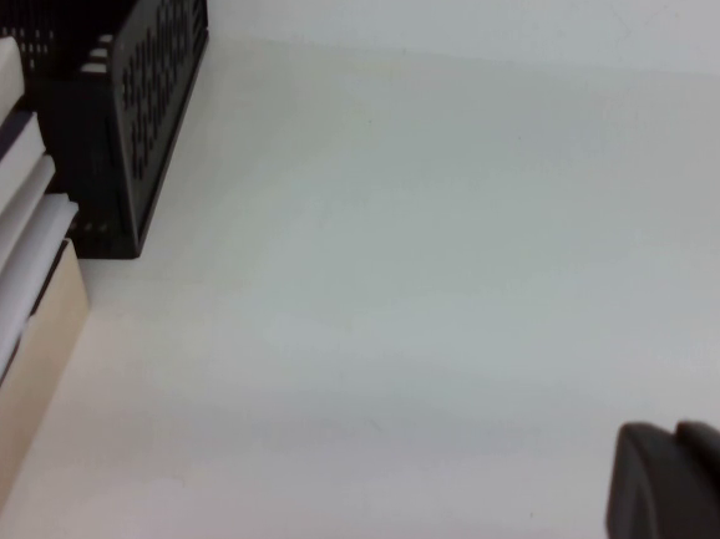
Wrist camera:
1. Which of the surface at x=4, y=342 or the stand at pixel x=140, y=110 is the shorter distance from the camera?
the surface at x=4, y=342
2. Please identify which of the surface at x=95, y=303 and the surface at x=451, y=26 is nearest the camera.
the surface at x=95, y=303
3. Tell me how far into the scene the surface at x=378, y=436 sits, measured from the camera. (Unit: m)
approximately 0.300 m
